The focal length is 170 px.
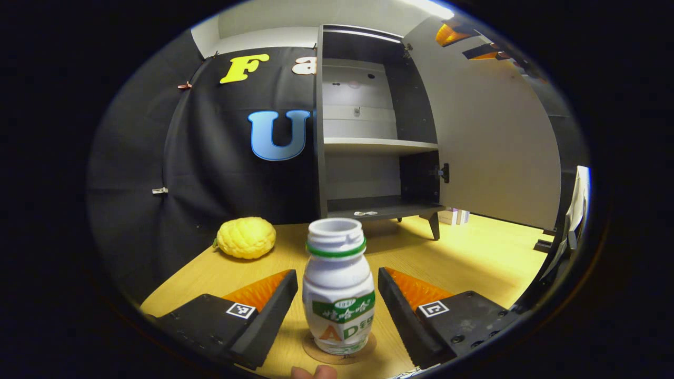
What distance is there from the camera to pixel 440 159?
399 millimetres

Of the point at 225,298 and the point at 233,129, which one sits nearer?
the point at 225,298

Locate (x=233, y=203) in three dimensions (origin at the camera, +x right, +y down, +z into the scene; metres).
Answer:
(-0.481, 0.061, 0.691)

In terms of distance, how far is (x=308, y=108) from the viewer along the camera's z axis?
0.74m

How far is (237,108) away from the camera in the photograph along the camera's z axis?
657mm

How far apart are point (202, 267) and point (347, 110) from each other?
2.649ft

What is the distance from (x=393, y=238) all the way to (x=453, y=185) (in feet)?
0.89

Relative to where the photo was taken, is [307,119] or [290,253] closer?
[290,253]

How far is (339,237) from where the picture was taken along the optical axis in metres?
0.09

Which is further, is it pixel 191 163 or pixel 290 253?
pixel 191 163

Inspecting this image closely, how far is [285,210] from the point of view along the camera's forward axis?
74.8cm

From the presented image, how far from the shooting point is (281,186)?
0.74 metres

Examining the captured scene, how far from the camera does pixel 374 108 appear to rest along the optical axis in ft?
2.12

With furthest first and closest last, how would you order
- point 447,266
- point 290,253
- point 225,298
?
point 290,253, point 447,266, point 225,298

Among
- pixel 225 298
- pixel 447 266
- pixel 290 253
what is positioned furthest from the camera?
pixel 290 253

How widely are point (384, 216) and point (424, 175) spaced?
23.9 centimetres

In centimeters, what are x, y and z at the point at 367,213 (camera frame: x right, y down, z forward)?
(7.7, 5.9, 39.2)

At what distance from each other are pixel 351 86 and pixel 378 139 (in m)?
0.49

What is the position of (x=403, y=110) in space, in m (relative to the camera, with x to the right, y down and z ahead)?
(0.289, -0.391, 0.596)

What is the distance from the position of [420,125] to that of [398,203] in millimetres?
333

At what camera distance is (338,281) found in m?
0.09

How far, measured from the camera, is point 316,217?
30.59 inches

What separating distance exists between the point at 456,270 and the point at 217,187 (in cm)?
96.0
